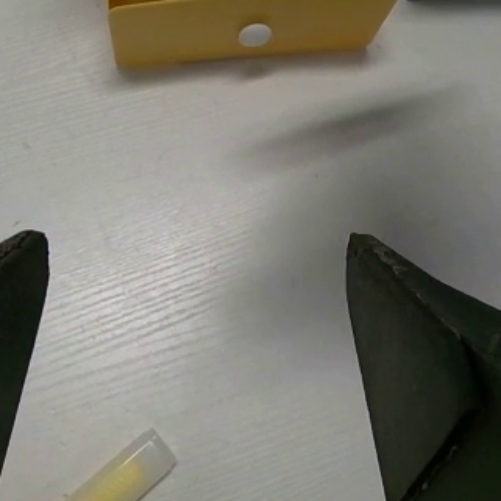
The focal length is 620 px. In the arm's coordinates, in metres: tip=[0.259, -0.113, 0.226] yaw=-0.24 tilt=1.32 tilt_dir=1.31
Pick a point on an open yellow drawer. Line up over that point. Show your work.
Open yellow drawer: pixel (197, 31)
Where the gripper would land: (170, 370)
Error right in the image ≈ 0.007 m
Error up in the image ≈ 0.206 m
Image right, in the arm's axes = (cos(yaw), sin(yaw)) = (cos(-0.24), sin(-0.24)) = (0.971, -0.238)
Image up, in the arm's axes = (-sin(yaw), cos(yaw)) = (0.238, 0.971)
Move = error right × image right + error up × image up = 0.007 × (0.971, -0.238) + 0.206 × (0.238, 0.971) = (0.056, 0.198) m
Goal = tip + move = (0.259, -0.113) + (0.056, 0.198) = (0.315, 0.085) m
Distance to move = √(0.056² + 0.198²) = 0.206 m
Lined up already (within 0.02 m)? 0.206 ≥ 0.02, so no
